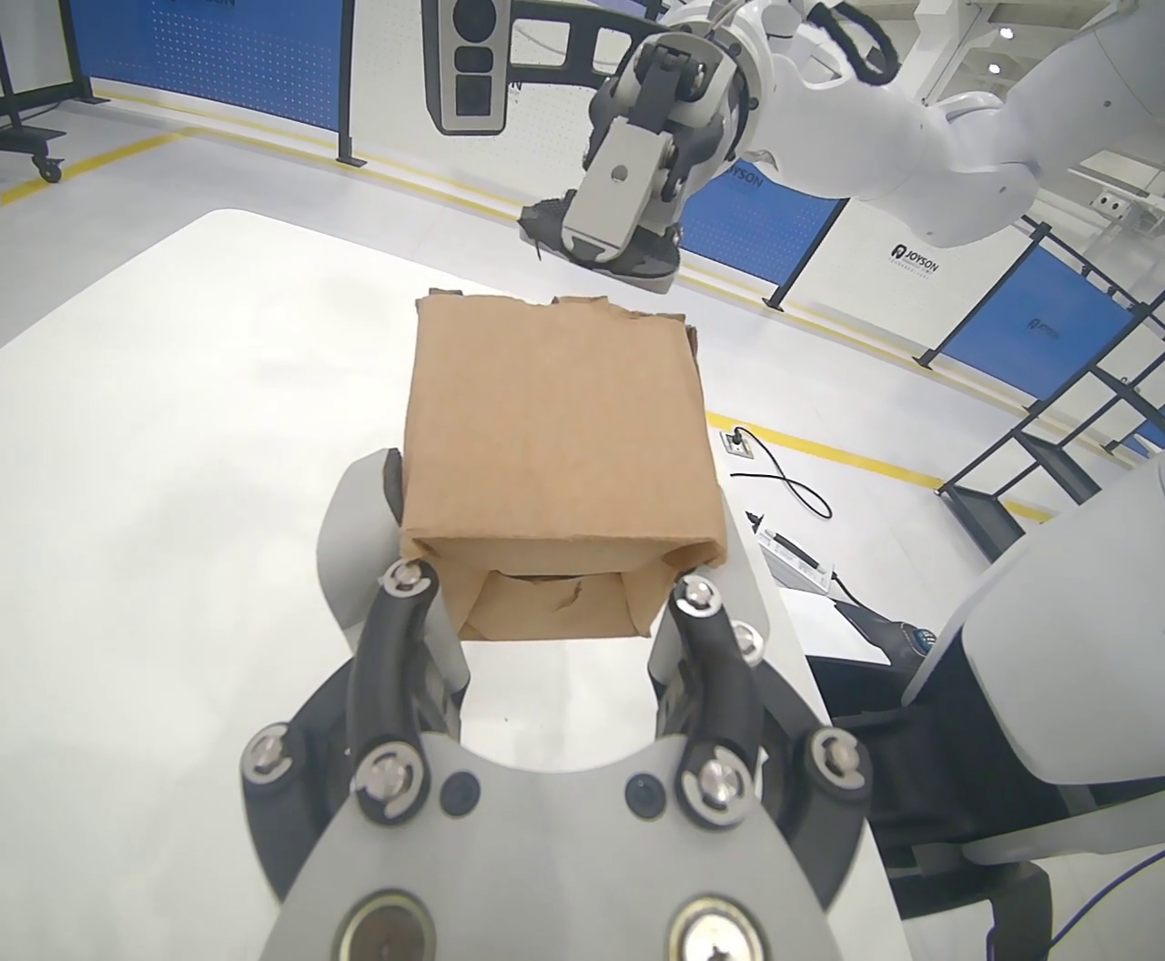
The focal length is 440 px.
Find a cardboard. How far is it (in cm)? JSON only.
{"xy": [560, 471], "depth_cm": 9.8}
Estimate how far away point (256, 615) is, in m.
0.212
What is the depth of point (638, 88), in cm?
15.5
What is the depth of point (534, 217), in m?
0.155
